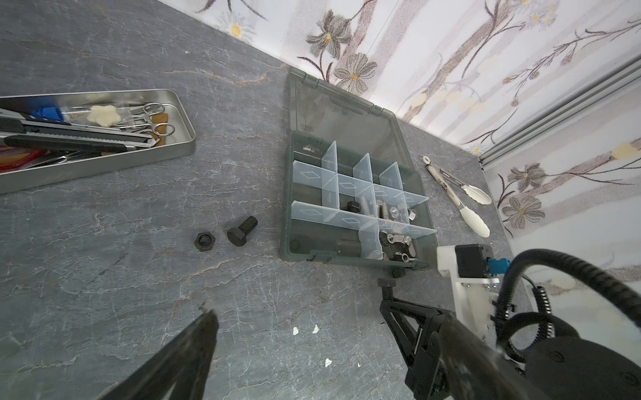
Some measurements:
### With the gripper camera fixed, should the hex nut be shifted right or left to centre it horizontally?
right

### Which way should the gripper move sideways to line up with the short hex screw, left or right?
left

